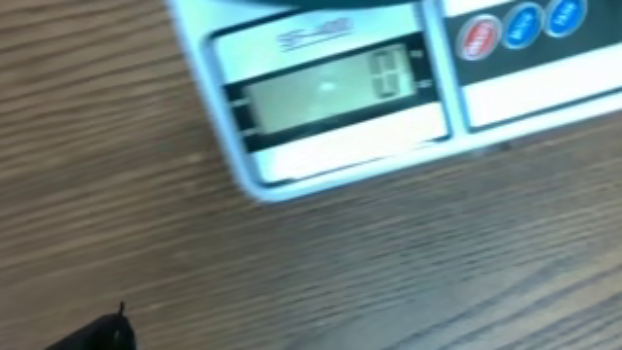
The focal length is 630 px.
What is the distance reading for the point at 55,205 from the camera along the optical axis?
0.805 feet

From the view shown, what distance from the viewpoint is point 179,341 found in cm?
25.8

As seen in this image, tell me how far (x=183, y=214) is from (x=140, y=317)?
46 millimetres

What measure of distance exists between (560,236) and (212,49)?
0.144 metres

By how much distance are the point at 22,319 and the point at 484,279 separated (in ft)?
0.580

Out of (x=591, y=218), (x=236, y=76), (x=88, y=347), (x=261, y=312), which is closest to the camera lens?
(x=88, y=347)

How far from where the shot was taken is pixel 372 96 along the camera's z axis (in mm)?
206

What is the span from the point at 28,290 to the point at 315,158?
12.4 centimetres

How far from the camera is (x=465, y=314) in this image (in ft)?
0.805

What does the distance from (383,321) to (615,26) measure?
0.139 metres

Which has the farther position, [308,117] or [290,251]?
[290,251]

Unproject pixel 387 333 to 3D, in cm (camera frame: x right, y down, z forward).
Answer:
(3.1, 6.2, 25.0)

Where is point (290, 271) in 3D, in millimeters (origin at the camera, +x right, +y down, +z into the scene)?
(-7, 36, 246)

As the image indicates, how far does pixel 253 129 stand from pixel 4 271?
0.115 metres

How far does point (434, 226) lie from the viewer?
236 mm

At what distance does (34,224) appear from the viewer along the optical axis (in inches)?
9.78

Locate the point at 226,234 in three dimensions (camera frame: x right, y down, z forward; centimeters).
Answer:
(-3.0, 2.2, 24.3)

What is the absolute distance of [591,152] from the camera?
22.2cm

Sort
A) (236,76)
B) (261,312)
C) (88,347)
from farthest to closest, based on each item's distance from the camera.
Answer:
1. (261,312)
2. (236,76)
3. (88,347)

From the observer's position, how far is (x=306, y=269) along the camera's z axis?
245 millimetres

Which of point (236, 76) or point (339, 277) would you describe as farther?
point (339, 277)

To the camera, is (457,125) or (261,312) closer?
(457,125)

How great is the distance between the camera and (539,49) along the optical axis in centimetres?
19.6
